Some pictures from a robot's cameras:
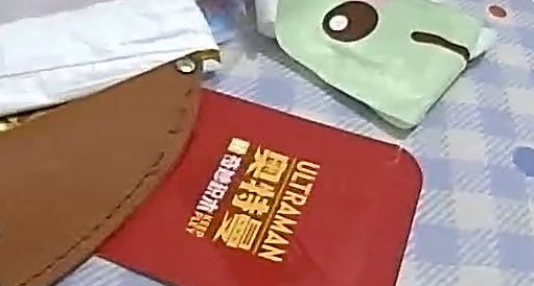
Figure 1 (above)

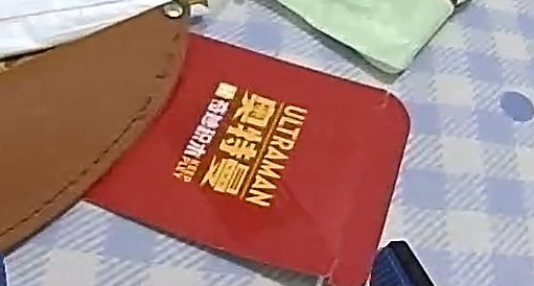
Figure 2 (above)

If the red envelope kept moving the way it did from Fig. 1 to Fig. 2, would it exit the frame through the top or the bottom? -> the top
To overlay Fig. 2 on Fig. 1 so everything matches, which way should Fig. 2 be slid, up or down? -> down
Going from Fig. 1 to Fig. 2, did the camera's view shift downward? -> yes
